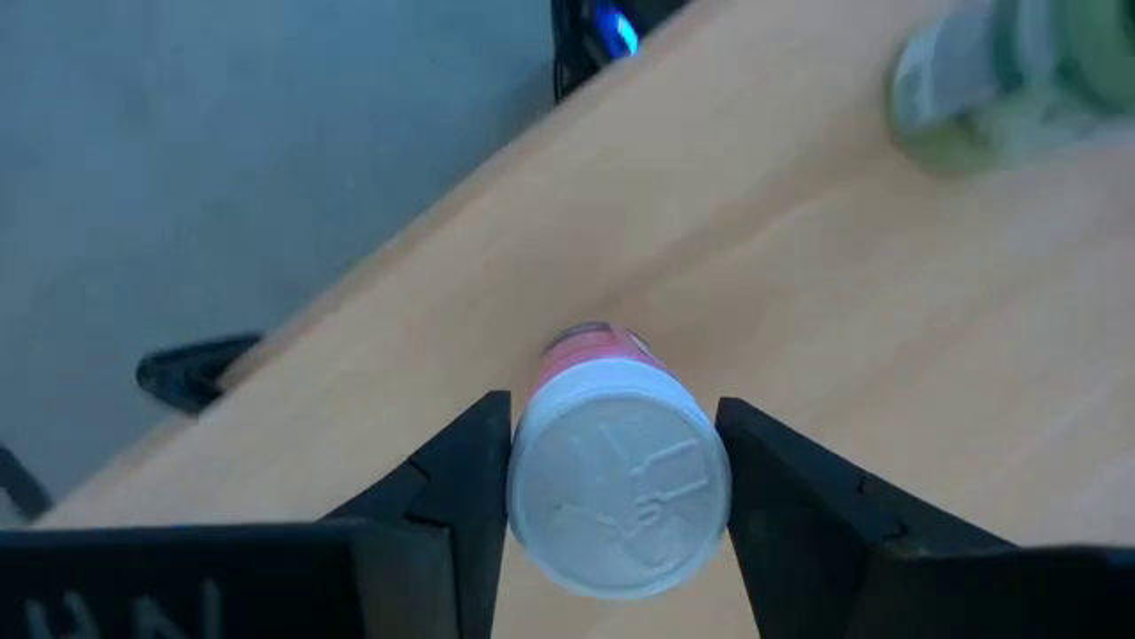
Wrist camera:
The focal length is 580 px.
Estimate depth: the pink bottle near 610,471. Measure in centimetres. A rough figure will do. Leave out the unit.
9
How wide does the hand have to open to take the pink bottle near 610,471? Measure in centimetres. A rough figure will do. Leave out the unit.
4
